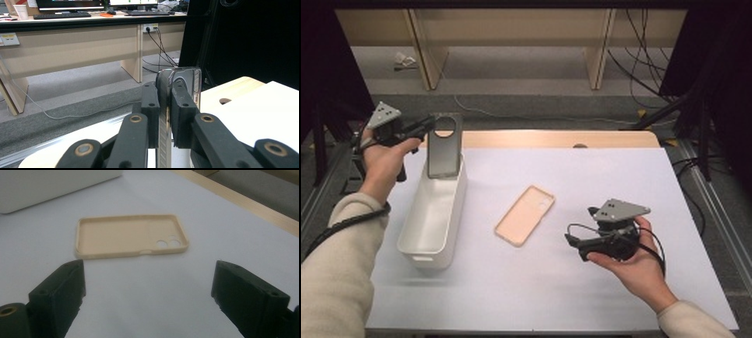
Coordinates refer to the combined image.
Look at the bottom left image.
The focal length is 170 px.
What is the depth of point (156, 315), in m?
0.194
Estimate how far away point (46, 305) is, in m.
0.064
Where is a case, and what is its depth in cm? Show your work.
Pixel: (128, 235)
Opposite edges: (76, 239), (183, 232)
Size in pixels = √((183 - 76)² + (239 - 232)²) = 107 px
Actual size ≈ 16.9 cm
Depth = focal length × actual size / size in pixels = 170 × 16.9 / 107 = 26.9 cm
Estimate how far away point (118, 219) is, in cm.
28.8
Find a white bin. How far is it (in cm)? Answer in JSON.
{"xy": [38, 183], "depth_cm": 28.0}
